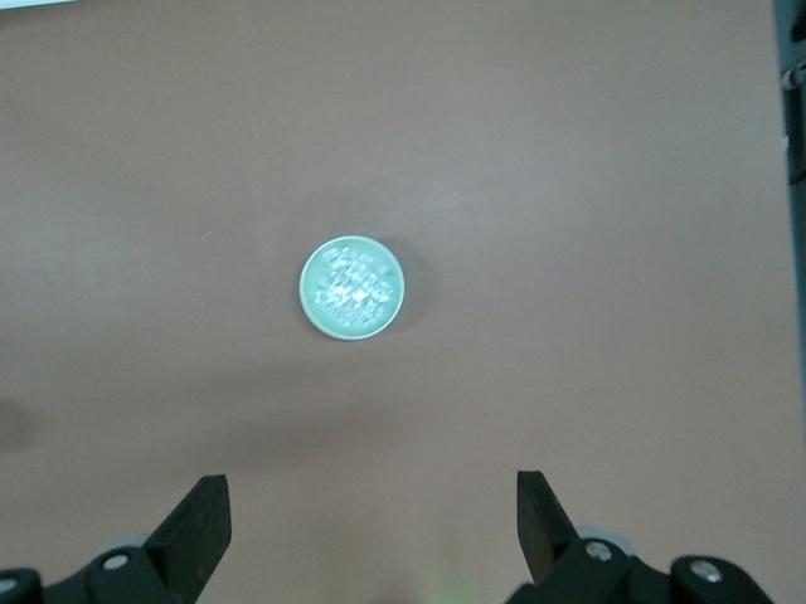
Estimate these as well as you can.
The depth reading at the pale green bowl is 66.0 cm.
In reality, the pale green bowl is 13.6 cm wide.
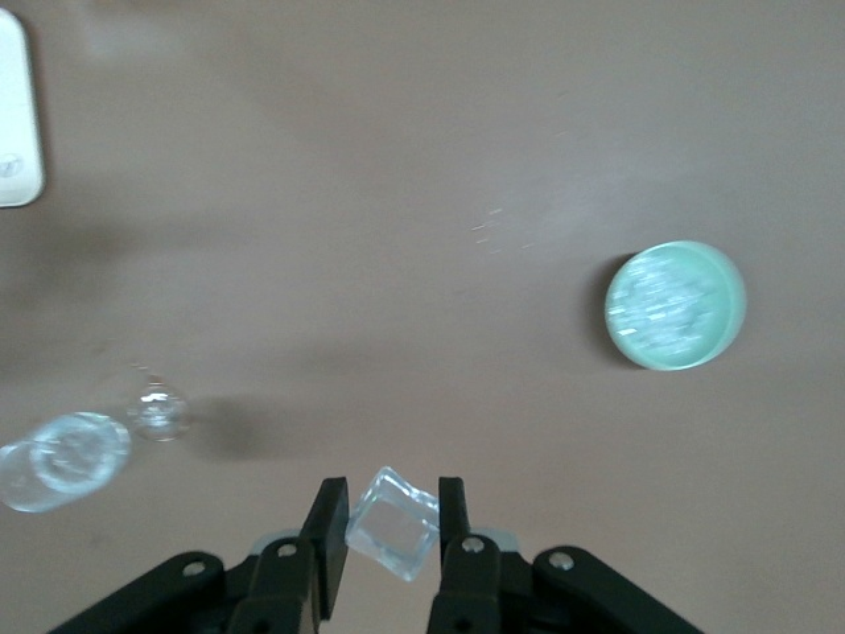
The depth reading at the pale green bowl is 56.2 cm.
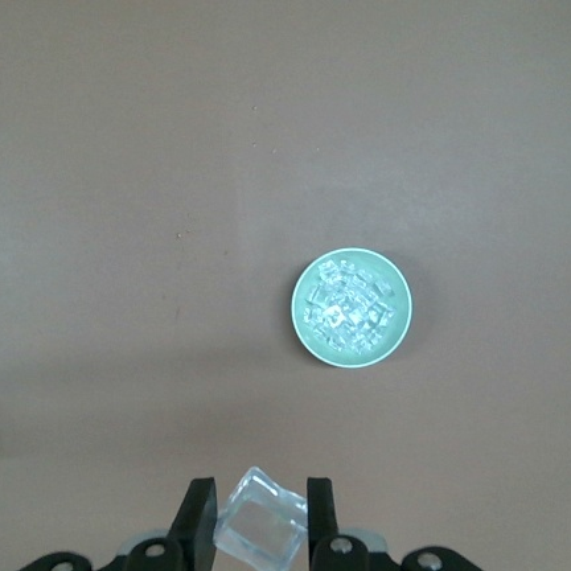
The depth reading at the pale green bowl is 58.5 cm.
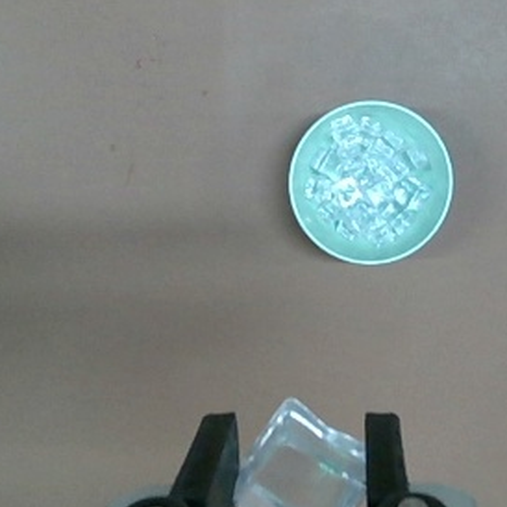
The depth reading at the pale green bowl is 60.1 cm.
